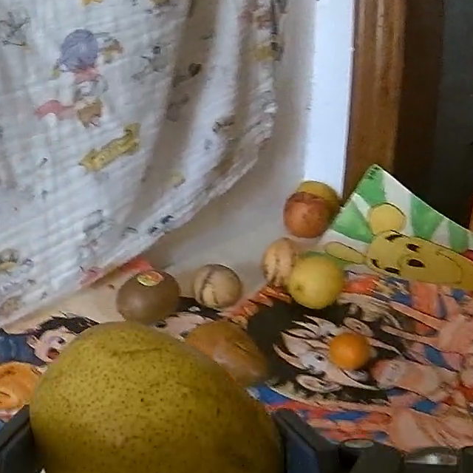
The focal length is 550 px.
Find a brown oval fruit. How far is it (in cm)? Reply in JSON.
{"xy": [225, 341], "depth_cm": 42.2}
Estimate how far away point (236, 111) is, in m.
0.62
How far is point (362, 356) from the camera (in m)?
0.46
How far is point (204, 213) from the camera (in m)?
0.68
